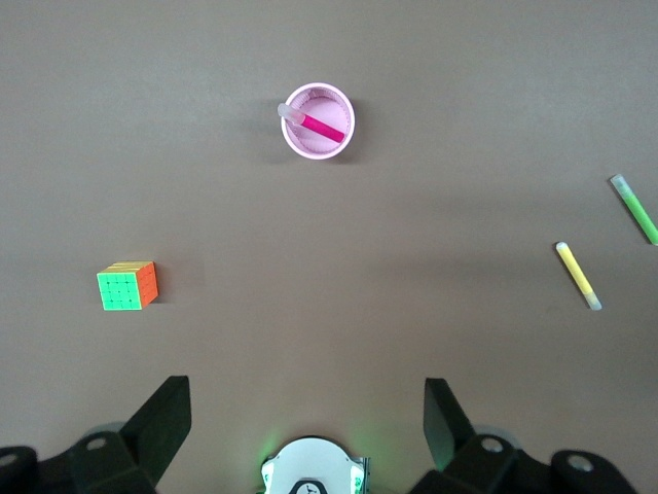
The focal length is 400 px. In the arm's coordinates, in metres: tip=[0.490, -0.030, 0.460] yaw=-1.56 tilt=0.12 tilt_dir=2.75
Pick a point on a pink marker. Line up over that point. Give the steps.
Pink marker: at (321, 129)
Going straight down, the gripper lands at: (339, 232)
Gap right in the image ≈ -0.018 m
Gap up in the image ≈ 0.148 m
Image right, in the arm's axes = (cos(yaw), sin(yaw)) = (cos(-1.56), sin(-1.56)) = (0.011, -1.000)
Image up, in the arm's axes = (-sin(yaw), cos(yaw)) = (1.000, 0.011)
Move = gap right × image right + gap up × image up = -0.018 × (0.011, -1.000) + 0.148 × (1.000, 0.011) = (0.148, 0.020) m
Target = tip + move = (0.490, -0.030) + (0.148, 0.020) = (0.638, -0.010) m
Length of the move = √(0.148² + 0.020²) = 0.149 m
Lined up before the move (within 0.02 m)? 0.149 ≥ 0.02, so no
